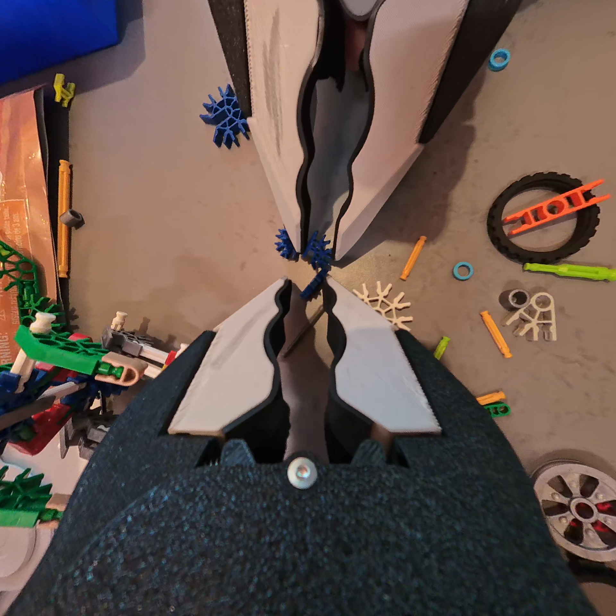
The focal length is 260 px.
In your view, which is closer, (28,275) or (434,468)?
(434,468)

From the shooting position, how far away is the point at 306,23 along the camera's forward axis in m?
0.082

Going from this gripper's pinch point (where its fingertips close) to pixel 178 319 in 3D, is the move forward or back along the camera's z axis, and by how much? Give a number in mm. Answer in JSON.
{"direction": "forward", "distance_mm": 21}

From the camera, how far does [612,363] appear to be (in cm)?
12.5

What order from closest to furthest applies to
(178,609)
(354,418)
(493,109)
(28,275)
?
(178,609) → (354,418) → (493,109) → (28,275)

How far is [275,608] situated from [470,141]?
0.633 ft

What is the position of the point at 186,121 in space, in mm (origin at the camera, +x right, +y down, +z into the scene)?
(-83, -127, 176)

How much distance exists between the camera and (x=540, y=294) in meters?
0.126

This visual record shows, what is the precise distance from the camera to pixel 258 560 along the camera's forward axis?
0.134 ft

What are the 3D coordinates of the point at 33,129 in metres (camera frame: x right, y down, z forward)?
(-0.188, -0.122, 0.177)

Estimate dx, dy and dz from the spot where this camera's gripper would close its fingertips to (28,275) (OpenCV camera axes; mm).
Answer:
(-193, -7, 27)

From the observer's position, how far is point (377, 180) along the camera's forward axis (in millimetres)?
105

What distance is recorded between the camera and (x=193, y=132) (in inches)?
6.89

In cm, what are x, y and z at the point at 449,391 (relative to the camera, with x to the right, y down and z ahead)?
(4.0, 2.3, 7.2)

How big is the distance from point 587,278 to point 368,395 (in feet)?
0.458

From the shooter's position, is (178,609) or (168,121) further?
(168,121)

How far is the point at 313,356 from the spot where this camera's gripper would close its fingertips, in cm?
4.5

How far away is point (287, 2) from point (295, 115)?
0.028 m

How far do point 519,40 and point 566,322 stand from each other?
15.1 cm

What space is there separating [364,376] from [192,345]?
0.058m

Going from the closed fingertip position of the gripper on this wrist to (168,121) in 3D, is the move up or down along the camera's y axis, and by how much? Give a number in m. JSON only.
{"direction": "up", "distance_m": 0.114}

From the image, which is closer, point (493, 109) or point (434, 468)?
point (434, 468)

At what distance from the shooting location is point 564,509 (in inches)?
4.83

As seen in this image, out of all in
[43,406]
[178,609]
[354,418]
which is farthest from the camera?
[43,406]

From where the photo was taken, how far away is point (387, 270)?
0.483 feet

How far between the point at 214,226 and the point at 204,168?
0.040 m

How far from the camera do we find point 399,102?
0.088m
